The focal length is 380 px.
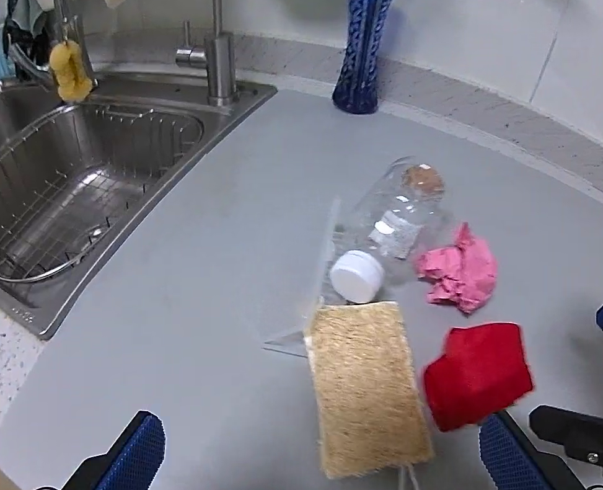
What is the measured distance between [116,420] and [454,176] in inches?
14.49

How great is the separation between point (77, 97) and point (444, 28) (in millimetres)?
486

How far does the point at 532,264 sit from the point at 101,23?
757 millimetres

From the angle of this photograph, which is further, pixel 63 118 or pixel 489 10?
pixel 63 118

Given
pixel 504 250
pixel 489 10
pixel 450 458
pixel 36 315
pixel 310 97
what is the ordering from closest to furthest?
pixel 450 458
pixel 36 315
pixel 504 250
pixel 489 10
pixel 310 97

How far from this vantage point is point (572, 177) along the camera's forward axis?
0.40 m

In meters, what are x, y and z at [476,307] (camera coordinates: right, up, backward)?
(0.132, -0.044, -0.262)

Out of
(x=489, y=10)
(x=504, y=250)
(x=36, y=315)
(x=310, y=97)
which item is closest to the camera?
(x=36, y=315)

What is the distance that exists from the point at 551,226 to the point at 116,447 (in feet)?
1.32

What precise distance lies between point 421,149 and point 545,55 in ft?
0.66

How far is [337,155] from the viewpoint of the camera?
0.38 metres

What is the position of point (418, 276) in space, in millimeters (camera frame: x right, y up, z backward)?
(88, -22, -278)

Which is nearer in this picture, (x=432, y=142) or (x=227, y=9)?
(x=432, y=142)

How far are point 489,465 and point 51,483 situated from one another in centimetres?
23.8

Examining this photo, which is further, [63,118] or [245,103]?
[63,118]

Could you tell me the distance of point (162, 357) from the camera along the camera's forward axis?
8.91 inches

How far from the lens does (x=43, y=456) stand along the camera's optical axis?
0.17 m

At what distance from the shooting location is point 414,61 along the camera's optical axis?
0.43m

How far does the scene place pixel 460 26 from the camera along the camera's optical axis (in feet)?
1.22

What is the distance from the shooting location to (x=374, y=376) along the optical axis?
0.647ft

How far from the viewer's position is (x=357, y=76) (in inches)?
16.00

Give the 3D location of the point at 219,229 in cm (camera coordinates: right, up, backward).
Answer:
(-6.6, 1.4, -30.3)

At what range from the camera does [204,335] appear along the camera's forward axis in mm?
239
